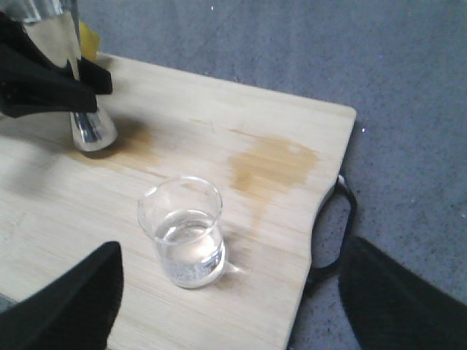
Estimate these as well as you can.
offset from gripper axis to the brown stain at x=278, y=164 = right 3.9 centimeters / down 3.5 centimeters
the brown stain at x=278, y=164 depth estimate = 31.0 centimeters
